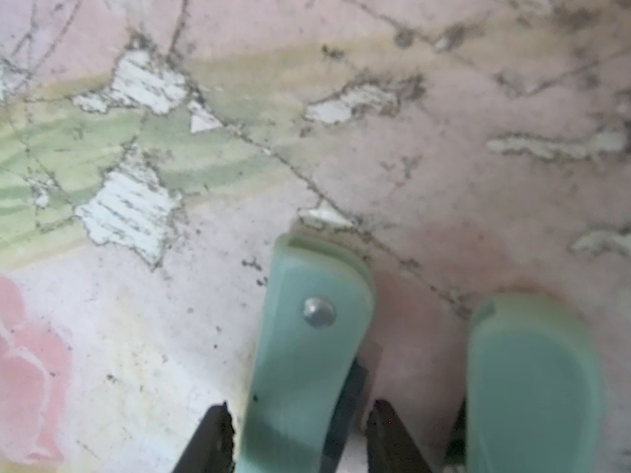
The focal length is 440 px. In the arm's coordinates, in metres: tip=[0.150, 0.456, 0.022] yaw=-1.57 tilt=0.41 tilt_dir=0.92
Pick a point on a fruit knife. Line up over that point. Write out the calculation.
Fruit knife: pixel (304, 336)
Going straight down, the gripper lands at: (296, 429)
Offset right in the image ~ 0.002 m
Offset up in the image ~ 0.022 m
Image right, in the arm's axes = (cos(yaw), sin(yaw)) = (cos(-1.57), sin(-1.57)) = (0.001, -1.000)
Image up, in the arm's axes = (-sin(yaw), cos(yaw)) = (1.000, 0.001)
Move = offset right * image right + offset up * image up = 0.002 * (0.001, -1.000) + 0.022 * (1.000, 0.001) = (0.022, -0.002) m
Goal = tip + move = (0.150, 0.456) + (0.022, -0.002) = (0.172, 0.454) m
Length of the move = sqrt(0.022**2 + (-0.002)**2) = 0.022 m
Lined up already (within 0.02 m)? 0.022 >= 0.02, so no
